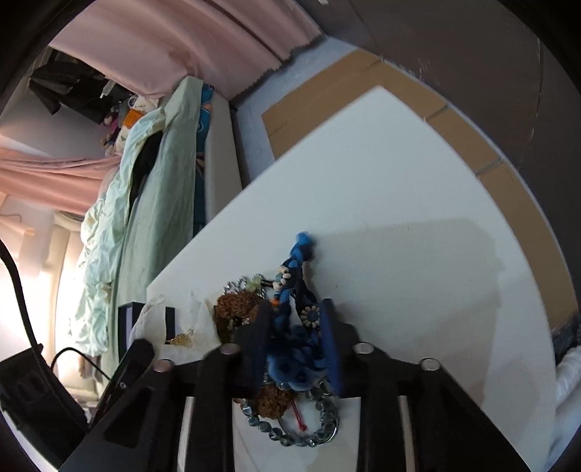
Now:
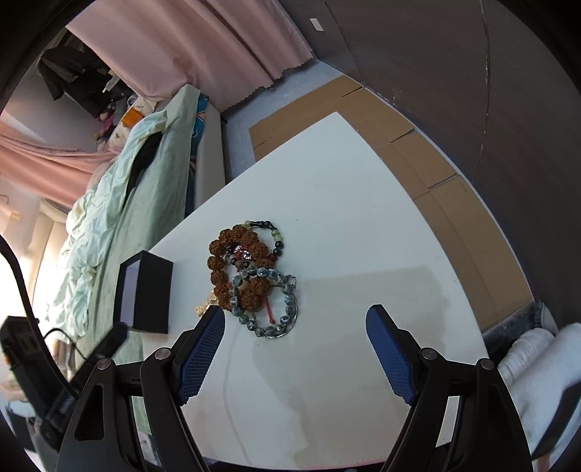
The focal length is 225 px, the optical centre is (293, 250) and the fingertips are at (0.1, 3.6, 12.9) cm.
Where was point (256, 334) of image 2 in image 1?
[282, 443]
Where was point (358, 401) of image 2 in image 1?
out of view
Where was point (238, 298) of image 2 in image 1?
[253, 409]
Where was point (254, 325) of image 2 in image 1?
[277, 434]
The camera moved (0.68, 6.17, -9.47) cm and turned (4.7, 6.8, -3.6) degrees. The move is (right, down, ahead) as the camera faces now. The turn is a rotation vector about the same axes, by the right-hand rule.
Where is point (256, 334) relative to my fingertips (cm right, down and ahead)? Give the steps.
Match in image 1: (282, 443)
Lens distortion: too large to triangulate
Depth by eye ≈ 19.1 cm
Right of the camera ≈ -3.4 cm
Down from the camera ≈ 7.6 cm
Offset = (right, down, depth) - fingertips = (-3.4, 7.6, 19.1) - (0.1, 3.6, 12.9) = (-3.5, 4.0, 6.2) cm
If I closed now, would that point be between the fingertips? no
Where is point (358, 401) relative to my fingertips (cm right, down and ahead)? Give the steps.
Match in image 1: out of view, so can't triangulate
Depth by eye ≈ 13.7 cm
Right of the camera ≈ 4.9 cm
Down from the camera ≈ 11.5 cm
Offset = (right, down, depth) - fingertips = (4.9, 11.5, 13.7) - (0.1, 3.6, 12.9) = (4.8, 7.9, 0.8) cm
If I closed now, would that point be between the fingertips? no
